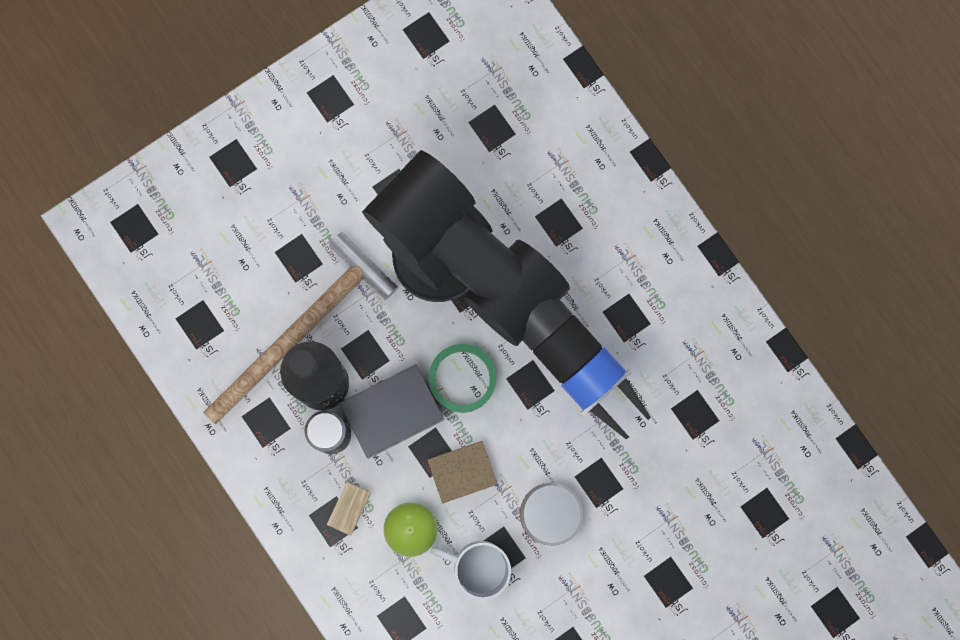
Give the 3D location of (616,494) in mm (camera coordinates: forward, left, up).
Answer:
(1992, -189, -241)

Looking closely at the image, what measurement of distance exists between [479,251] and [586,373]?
21.6cm

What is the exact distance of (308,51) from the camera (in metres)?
2.06

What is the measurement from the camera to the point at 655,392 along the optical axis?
79.18 inches

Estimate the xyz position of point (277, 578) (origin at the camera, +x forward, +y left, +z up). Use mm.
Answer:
(2884, 406, -518)

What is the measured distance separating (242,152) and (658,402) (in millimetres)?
683

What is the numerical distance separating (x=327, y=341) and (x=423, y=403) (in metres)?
0.17

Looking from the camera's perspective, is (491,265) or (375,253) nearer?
(491,265)

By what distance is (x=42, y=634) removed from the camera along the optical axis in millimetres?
2856

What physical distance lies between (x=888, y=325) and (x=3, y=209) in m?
1.84

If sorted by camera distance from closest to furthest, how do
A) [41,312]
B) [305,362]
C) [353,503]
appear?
[305,362]
[353,503]
[41,312]

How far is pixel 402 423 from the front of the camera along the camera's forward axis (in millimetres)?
1945

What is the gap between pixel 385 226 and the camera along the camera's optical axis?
5.676 ft

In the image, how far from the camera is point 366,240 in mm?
2025

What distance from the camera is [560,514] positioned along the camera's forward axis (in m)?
1.95

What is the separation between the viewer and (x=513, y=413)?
2001 mm

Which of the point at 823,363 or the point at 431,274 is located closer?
the point at 431,274
